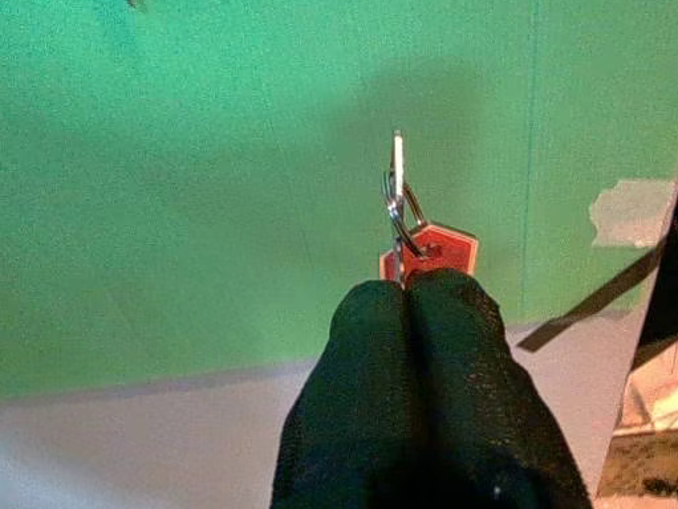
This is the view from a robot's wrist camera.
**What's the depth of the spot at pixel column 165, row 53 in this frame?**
22.2 cm

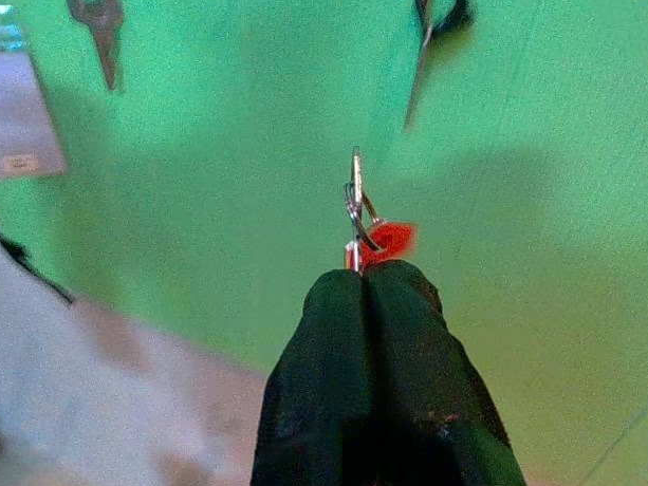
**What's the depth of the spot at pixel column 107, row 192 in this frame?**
30.0 cm

